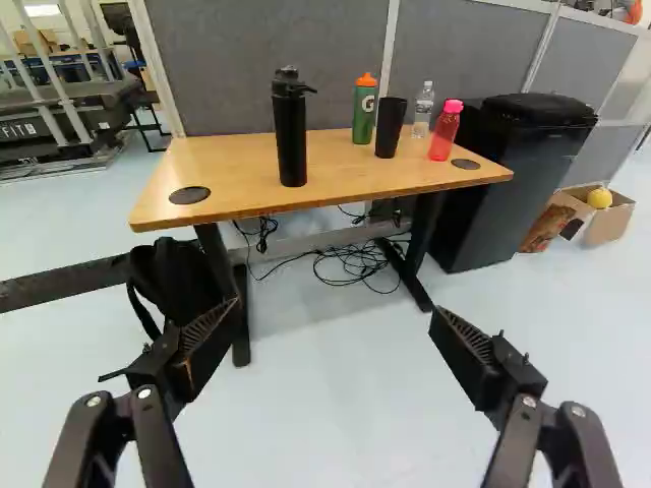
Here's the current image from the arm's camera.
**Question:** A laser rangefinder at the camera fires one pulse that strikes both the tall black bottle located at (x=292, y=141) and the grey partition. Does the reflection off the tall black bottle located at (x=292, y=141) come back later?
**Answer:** no

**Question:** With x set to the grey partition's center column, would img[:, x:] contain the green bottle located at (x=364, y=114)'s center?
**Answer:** yes

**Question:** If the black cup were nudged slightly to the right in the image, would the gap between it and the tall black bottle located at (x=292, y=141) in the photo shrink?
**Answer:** no

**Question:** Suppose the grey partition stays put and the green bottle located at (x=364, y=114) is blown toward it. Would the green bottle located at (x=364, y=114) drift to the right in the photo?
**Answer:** no

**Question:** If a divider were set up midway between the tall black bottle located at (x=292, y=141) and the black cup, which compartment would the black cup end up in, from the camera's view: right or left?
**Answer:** right

